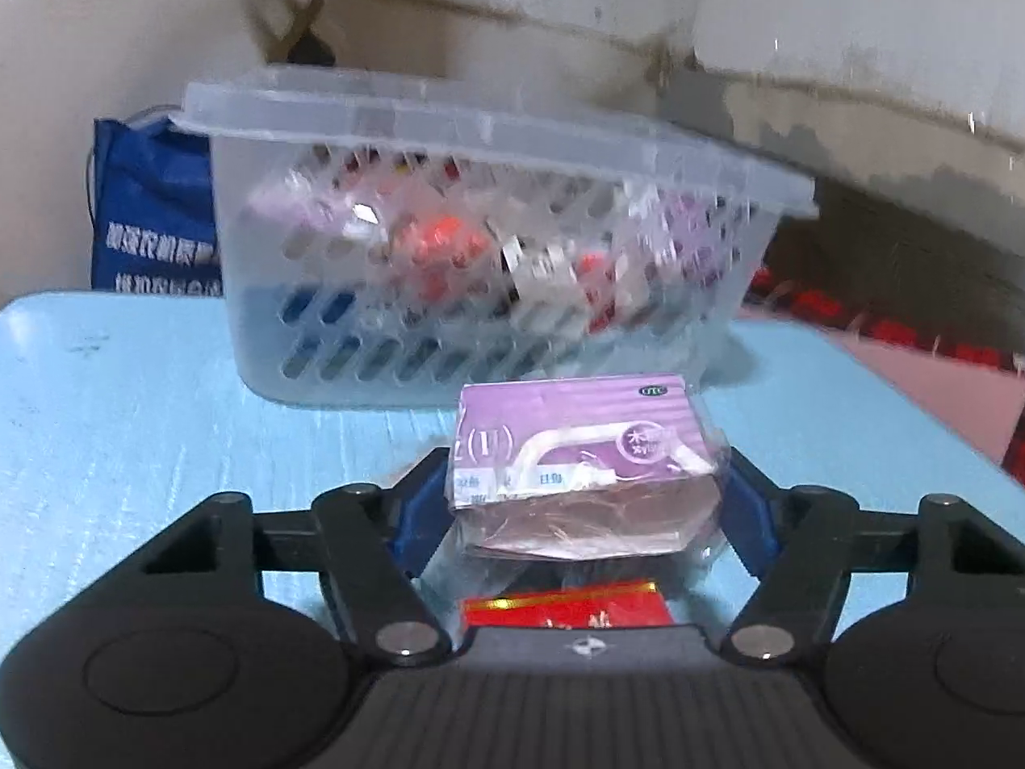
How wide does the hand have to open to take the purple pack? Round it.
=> Around 0.06 metres.
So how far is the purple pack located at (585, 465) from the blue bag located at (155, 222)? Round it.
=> Around 0.71 metres.
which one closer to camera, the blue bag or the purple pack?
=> The purple pack.
